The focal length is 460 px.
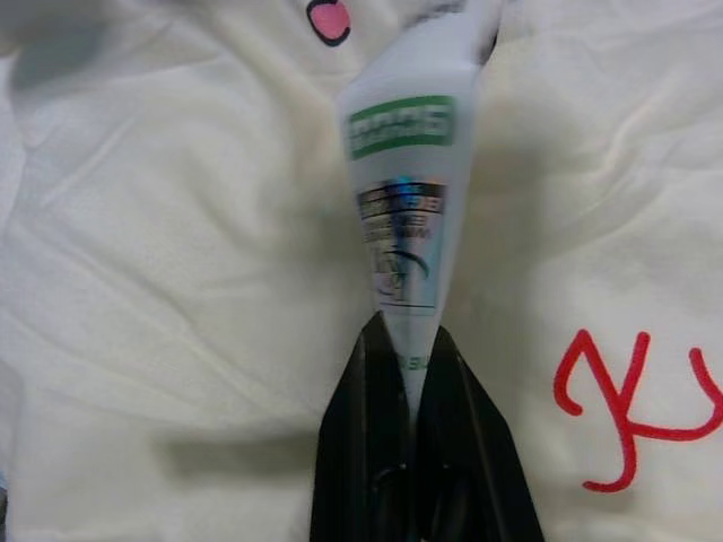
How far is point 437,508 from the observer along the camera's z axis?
0.218 ft

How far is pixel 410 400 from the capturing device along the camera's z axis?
0.243ft

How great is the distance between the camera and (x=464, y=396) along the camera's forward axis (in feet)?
0.236

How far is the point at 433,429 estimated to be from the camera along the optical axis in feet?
0.225

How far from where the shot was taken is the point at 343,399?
7.5 centimetres

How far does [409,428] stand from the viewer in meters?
0.070

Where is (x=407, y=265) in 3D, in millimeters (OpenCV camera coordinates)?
(8, 1, 79)

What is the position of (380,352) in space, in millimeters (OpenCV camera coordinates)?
(3, 15, 77)

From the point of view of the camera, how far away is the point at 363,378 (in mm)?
75

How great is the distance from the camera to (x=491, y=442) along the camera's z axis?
0.068 meters

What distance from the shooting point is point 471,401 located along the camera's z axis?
0.236 ft
